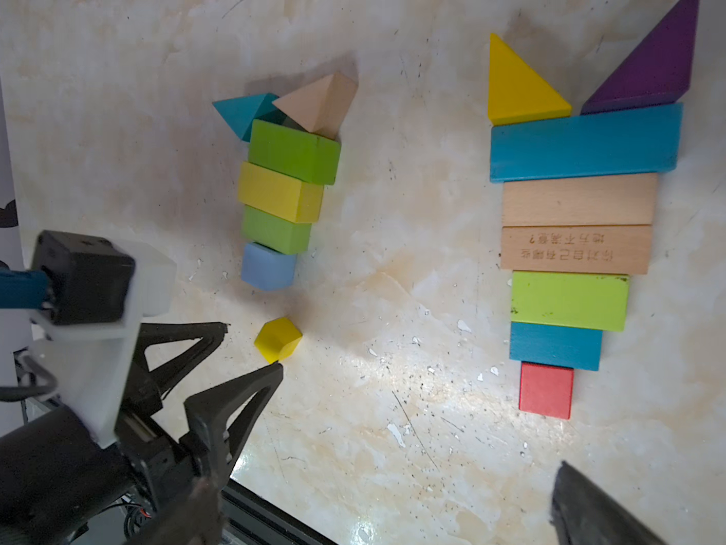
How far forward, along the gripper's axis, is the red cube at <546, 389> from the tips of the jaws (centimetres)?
10.8
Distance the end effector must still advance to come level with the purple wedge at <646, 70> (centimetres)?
12.6
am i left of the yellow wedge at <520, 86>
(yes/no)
yes
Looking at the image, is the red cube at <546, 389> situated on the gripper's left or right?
right
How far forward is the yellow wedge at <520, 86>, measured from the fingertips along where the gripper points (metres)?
0.148
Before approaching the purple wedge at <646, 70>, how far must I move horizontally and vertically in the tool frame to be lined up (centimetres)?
right: 11.8 / up: 10.5
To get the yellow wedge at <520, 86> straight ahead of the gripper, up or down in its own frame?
up
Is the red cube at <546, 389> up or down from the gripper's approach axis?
down
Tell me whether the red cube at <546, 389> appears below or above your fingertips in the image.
above
